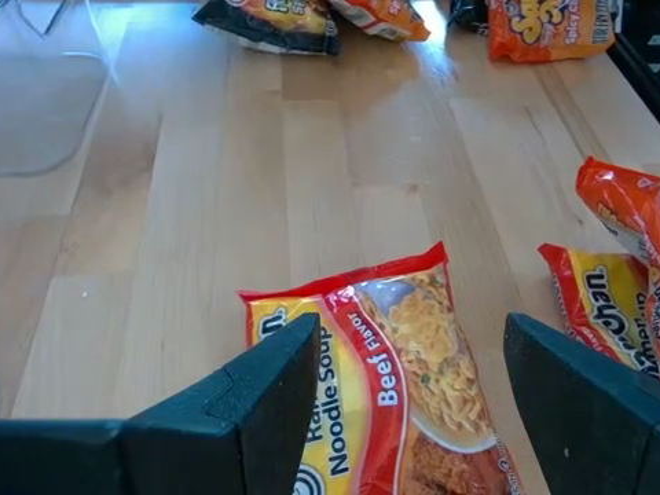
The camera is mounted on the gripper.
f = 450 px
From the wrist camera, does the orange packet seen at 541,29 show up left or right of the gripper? right
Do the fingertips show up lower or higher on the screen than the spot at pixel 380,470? higher
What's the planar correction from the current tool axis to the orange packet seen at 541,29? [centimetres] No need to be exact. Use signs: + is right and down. [15, -11]
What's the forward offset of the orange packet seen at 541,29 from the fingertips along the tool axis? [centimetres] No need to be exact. 36
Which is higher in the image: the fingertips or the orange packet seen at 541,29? the orange packet seen at 541,29
